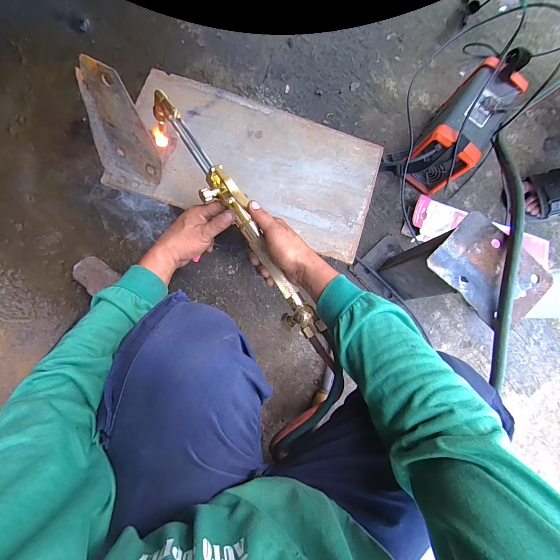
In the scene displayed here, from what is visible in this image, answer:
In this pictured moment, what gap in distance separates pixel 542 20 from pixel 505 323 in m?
1.140

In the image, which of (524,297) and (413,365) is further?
(524,297)

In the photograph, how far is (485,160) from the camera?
2.511 feet

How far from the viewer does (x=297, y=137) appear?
0.571 meters

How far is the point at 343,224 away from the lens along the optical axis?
54.4cm

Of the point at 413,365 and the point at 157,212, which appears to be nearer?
the point at 413,365

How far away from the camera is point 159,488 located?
10.03 inches

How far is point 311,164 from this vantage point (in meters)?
0.561

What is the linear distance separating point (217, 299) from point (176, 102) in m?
0.415

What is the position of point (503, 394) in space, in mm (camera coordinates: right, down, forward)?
(593, 303, 741)

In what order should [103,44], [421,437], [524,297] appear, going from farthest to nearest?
[103,44] > [524,297] > [421,437]

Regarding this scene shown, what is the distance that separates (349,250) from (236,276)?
26.8cm

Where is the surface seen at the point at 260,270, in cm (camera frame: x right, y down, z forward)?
(-2.9, -1.4, 42.0)

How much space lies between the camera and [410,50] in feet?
2.661

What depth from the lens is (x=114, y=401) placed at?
0.250 m

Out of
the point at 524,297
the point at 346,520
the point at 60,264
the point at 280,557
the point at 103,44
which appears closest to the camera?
the point at 280,557

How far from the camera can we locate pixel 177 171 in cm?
53.4

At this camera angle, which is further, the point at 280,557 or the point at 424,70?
the point at 424,70

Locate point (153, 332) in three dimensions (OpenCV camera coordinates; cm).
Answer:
(-11.2, 4.7, 24.7)

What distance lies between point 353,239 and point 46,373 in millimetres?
487

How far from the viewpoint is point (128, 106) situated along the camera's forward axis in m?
0.405

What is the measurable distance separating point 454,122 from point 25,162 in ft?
3.264

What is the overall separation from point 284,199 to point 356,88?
0.480 metres
